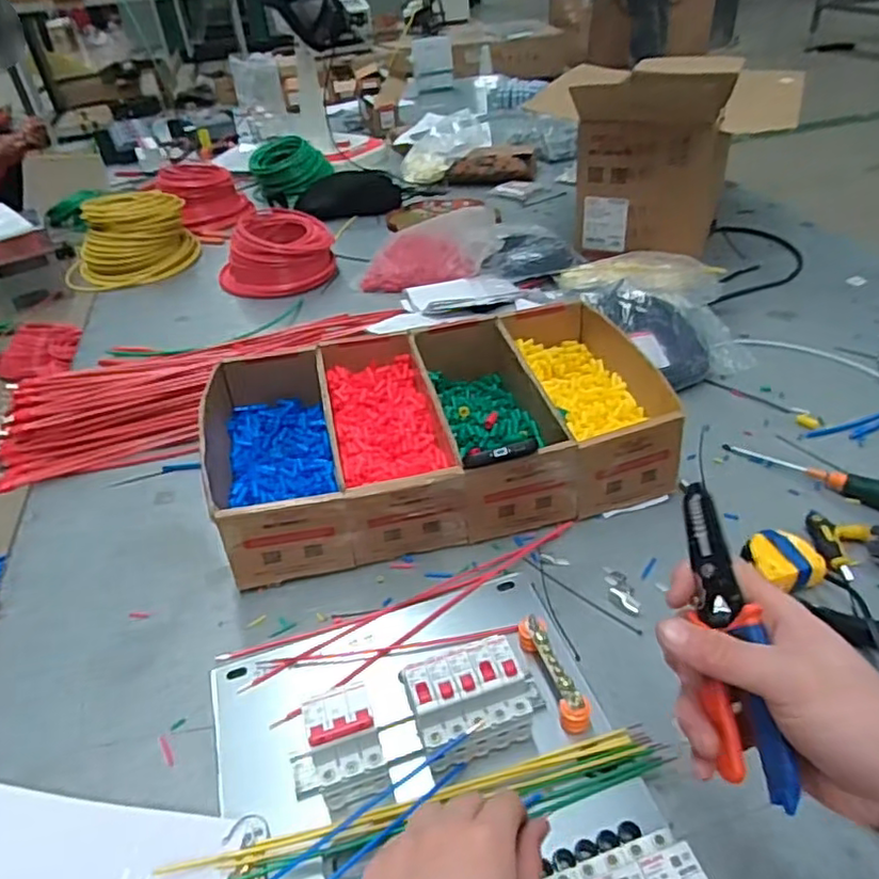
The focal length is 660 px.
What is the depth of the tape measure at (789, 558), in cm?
66.9
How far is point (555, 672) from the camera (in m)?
0.56
